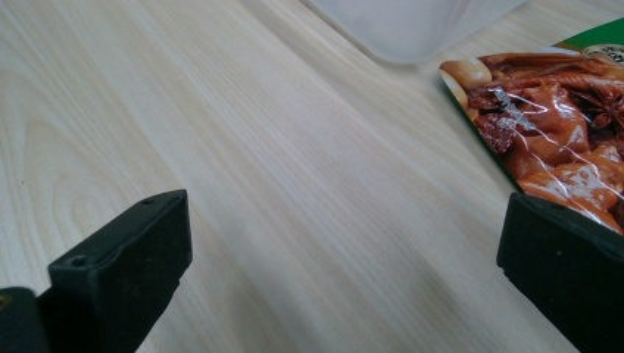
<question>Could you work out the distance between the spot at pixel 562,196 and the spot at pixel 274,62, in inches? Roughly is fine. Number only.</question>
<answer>6</answer>
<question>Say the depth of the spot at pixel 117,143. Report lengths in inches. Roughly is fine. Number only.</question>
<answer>6</answer>
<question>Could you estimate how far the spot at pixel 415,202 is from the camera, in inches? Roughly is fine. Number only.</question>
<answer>5</answer>
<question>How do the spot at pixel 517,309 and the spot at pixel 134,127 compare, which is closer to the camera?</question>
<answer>spot at pixel 517,309</answer>
